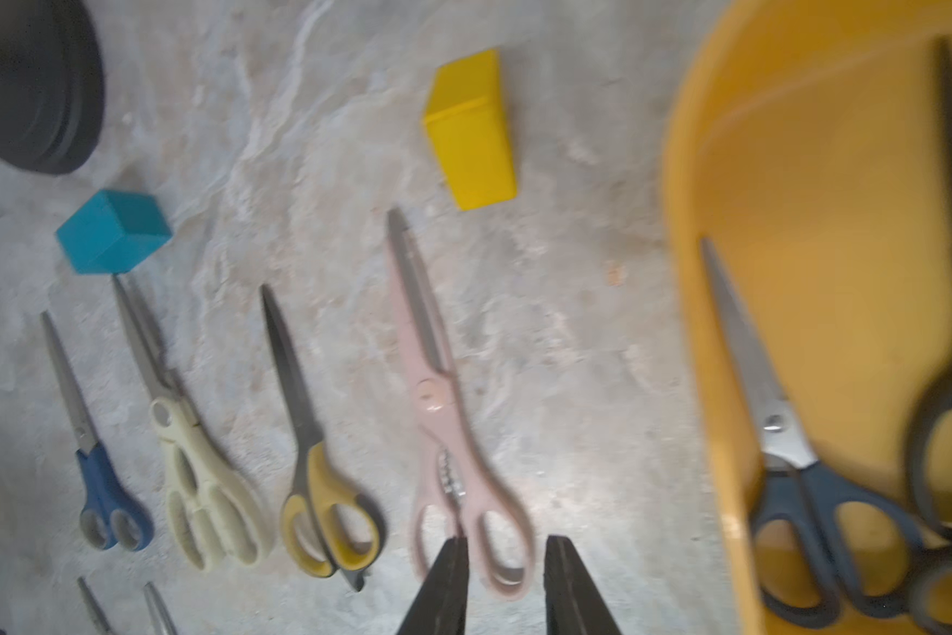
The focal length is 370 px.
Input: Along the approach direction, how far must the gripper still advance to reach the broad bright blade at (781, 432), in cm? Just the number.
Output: 6.2
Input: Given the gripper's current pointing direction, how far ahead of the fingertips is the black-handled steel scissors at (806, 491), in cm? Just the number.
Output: 5.1
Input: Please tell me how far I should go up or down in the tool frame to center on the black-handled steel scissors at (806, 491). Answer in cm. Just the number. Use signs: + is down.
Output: 3.8
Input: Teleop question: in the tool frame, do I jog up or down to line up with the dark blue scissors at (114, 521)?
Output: down
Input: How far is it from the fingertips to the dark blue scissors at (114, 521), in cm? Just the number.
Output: 38.6
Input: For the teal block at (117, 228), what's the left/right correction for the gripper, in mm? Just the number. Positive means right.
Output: -227
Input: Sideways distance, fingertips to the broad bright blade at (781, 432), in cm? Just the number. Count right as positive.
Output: 11.6
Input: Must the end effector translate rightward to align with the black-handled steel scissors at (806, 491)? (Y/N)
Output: Y
